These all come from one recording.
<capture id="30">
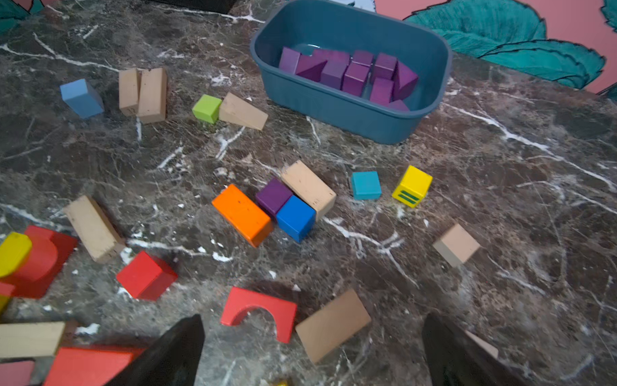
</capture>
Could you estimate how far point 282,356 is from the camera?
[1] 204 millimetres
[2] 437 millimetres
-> [1]
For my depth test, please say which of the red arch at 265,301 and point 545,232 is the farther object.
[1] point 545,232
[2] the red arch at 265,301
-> [1]
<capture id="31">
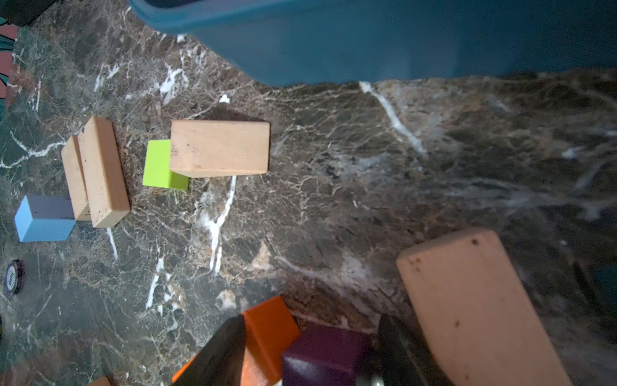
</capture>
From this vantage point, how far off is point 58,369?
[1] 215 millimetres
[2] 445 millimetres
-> [1]
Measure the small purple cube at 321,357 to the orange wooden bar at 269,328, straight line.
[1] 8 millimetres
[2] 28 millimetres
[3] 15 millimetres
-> [2]
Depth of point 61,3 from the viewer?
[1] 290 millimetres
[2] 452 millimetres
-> [1]
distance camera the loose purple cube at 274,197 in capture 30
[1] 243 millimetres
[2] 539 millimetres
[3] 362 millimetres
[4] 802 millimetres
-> [1]
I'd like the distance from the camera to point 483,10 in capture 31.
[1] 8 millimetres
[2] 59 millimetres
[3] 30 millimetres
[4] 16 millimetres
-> [2]
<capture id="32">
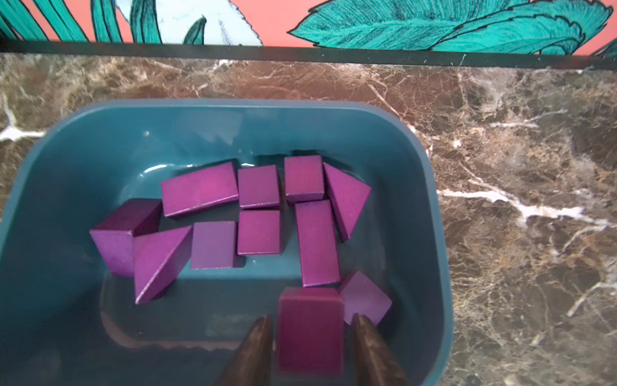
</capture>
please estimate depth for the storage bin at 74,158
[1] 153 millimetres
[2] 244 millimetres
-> [1]
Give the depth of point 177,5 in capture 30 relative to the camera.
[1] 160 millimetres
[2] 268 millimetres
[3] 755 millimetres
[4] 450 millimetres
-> [4]
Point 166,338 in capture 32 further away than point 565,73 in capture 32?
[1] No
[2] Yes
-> [1]
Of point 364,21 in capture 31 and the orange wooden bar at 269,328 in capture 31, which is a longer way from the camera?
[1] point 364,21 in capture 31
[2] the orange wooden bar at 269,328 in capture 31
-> [2]
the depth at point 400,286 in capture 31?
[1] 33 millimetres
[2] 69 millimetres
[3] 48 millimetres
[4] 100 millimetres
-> [4]
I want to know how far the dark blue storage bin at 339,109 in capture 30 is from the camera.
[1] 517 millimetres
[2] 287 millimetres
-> [2]
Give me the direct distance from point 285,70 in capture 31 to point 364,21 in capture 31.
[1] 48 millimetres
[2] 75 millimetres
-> [1]
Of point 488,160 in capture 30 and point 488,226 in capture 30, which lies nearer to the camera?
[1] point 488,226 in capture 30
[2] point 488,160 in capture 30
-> [1]
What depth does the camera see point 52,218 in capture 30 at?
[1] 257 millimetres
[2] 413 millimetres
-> [1]
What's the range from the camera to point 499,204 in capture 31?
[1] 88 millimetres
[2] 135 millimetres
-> [1]
